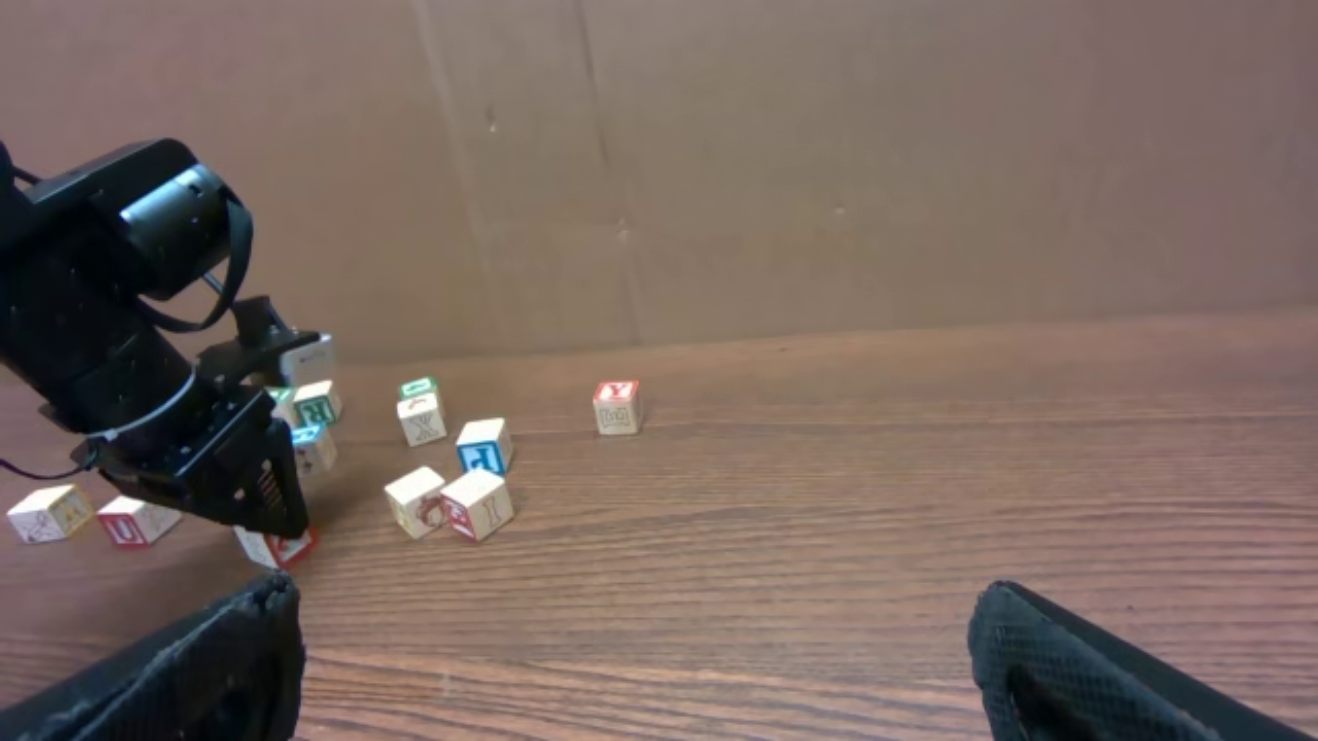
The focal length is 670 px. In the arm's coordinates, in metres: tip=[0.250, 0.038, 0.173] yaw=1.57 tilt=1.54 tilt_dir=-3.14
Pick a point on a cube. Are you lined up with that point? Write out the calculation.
Cube: pixel (279, 544)
Going straight down, the gripper lands: below the image
Gap right in the image ~ -0.270 m
Gap up in the image ~ 0.259 m
Image right, in the arm's axes = (cos(yaw), sin(yaw)) = (cos(1.57), sin(1.57)) = (0.001, 1.000)
Image up, in the arm's axes = (-sin(yaw), cos(yaw)) = (-1.000, 0.001)
Move = gap right * image right + gap up * image up = -0.270 * (0.001, 1.000) + 0.259 * (-1.000, 0.001) = (-0.259, -0.270) m
Target = tip + move = (0.250, 0.038) + (-0.259, -0.270) = (-0.009, -0.232) m
Distance to move = sqrt((-0.259)**2 + (-0.270)**2) = 0.374 m
Lined up (within 0.02 m)? 0.374 >= 0.02, so no
